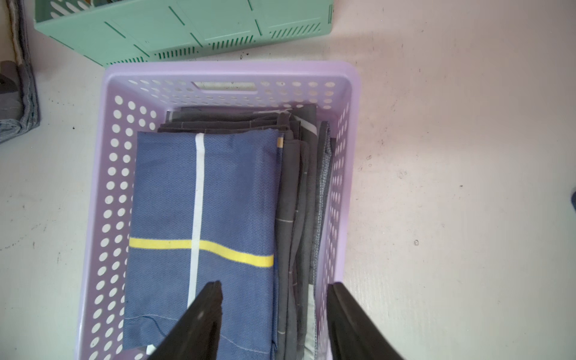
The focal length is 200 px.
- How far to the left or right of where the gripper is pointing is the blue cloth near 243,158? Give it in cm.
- Left 3.4 centimeters.
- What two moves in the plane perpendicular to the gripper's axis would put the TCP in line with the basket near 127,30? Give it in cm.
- Left 18.3 centimeters, up 12.9 centimeters.
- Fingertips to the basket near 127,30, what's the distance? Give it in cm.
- 31.4 centimeters.
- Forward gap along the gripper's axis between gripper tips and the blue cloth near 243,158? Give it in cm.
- 10.3 centimeters.
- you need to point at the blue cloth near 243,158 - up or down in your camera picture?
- Up.
